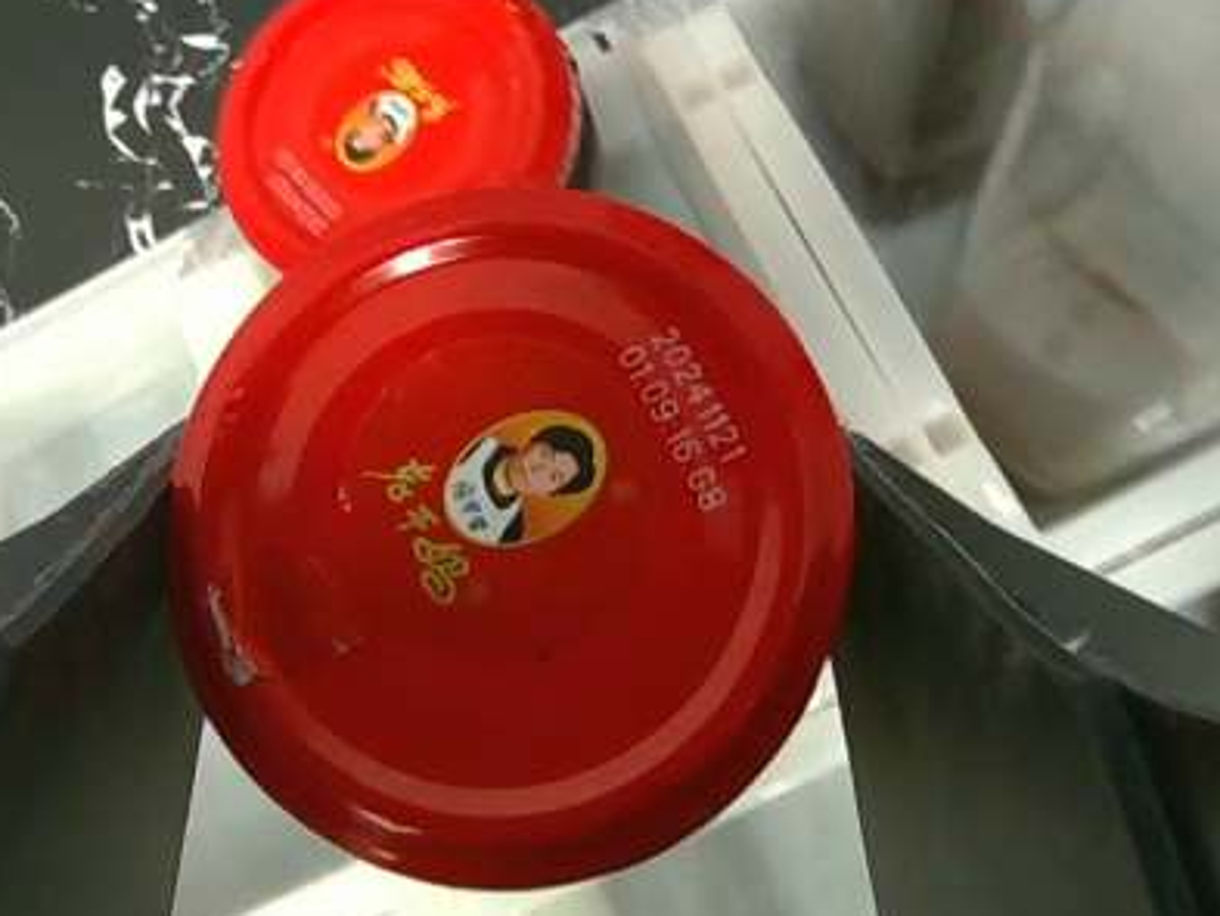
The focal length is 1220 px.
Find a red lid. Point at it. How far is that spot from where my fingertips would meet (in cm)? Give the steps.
Where the fingertips would meet: at (528, 461), depth ≈ 14.9 cm
Red lid: at (513, 498), depth ≈ 11.3 cm
Forward = object depth - fingertip depth = 11.3 - 14.9 = -3.6 cm
Right of the fingertips ≈ -0.1 cm
Down from the fingertips ≈ -0.1 cm
Total distance = √(forward² + right² + down²) = √((-3.6)² + (-0.1)² + (-0.1)²) = 3.6 cm
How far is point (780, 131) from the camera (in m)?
0.26
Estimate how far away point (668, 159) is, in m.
0.28
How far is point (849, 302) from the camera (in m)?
0.25
